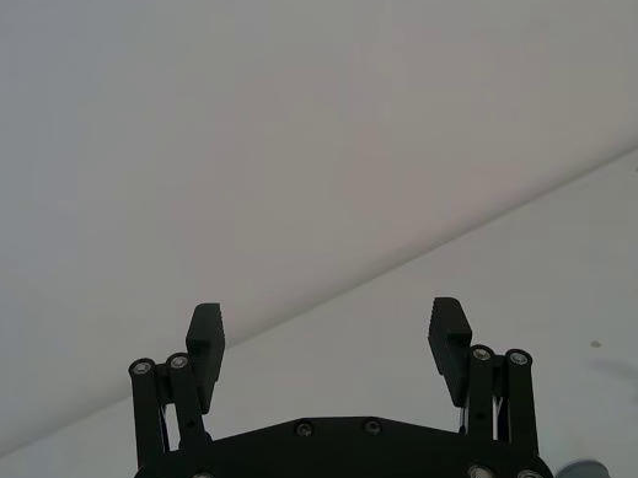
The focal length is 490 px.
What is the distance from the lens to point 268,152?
1.125 feet

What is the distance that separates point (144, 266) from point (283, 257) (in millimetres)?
106

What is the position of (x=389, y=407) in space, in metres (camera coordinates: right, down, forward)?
(0.041, 0.098, 0.278)

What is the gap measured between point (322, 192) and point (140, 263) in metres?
0.145

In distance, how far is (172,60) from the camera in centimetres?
28.8

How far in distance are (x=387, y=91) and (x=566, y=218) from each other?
211 millimetres

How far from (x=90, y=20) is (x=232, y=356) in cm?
22.4

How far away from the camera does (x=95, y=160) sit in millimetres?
286

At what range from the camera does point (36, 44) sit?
25.3 cm

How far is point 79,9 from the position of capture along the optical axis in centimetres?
25.7

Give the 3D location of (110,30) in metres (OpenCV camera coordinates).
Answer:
(-0.114, -0.114, 0.266)

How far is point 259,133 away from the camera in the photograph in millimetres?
334

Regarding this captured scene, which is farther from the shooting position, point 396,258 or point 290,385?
point 396,258

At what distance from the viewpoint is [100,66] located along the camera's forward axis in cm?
27.0

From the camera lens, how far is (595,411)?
26.0 cm

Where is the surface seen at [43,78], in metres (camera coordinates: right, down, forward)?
(-0.147, -0.086, 0.259)

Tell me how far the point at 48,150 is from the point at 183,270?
115mm

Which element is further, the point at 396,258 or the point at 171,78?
the point at 396,258

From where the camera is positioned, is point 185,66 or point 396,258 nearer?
point 185,66

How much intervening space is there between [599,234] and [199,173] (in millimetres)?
337

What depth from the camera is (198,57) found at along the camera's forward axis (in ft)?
0.967
